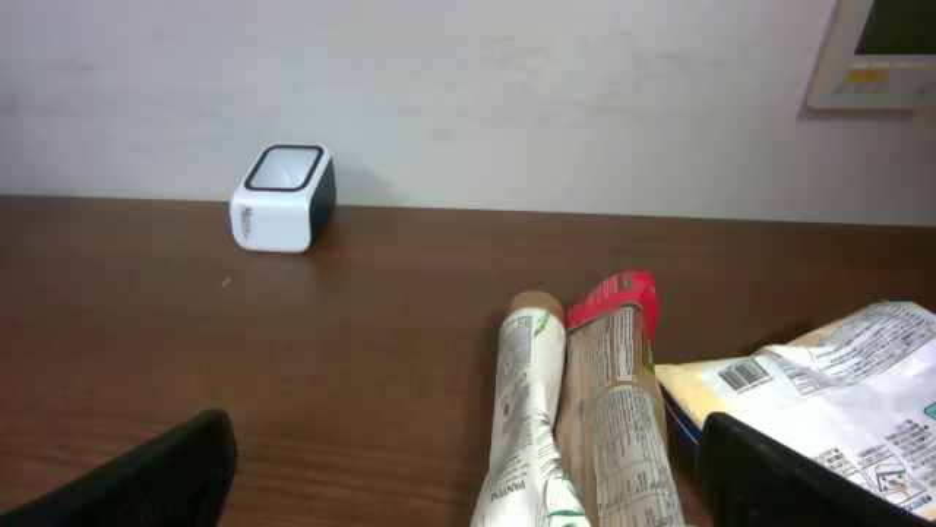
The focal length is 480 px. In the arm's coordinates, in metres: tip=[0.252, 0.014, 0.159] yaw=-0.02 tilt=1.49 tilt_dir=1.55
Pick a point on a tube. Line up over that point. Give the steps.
Tube: at (528, 410)
Spot straight below the gripper: below the picture
Gap right in the picture ≈ 0.033 m
Gap up in the picture ≈ 0.116 m
Picture right, in the arm's axes = (cos(yaw), sin(yaw)) = (cos(-0.02), sin(-0.02)) = (1.000, -0.020)
Picture up, in the arm's axes = (-sin(yaw), cos(yaw)) = (0.020, 1.000)
Move = gap right · picture right + gap up · picture up = 0.033 · (1.000, -0.020) + 0.116 · (0.020, 1.000) = (0.035, 0.115) m
New position = tip + move = (0.252, 0.014) + (0.035, 0.115) = (0.287, 0.129) m
Length of the move = √(0.035² + 0.115²) = 0.120 m
Already lined up (within 0.02 m)? 0.120 ≥ 0.02, so no
